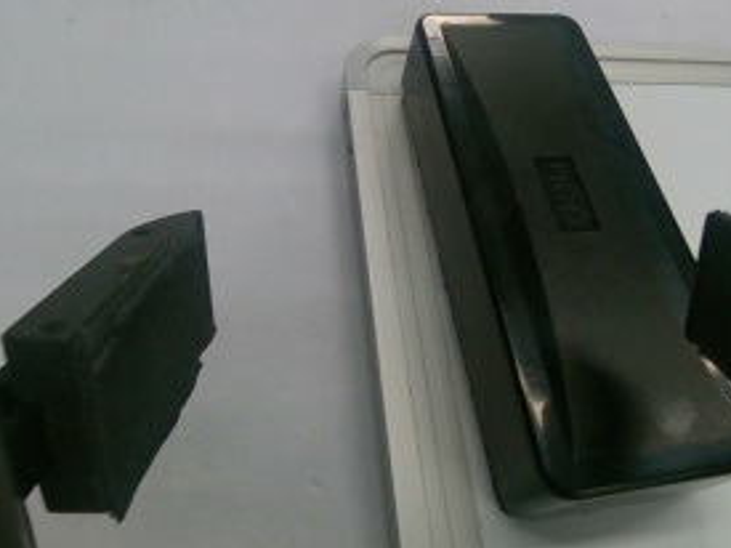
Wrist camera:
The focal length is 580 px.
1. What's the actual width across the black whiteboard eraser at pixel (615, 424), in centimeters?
About 5.3 cm.
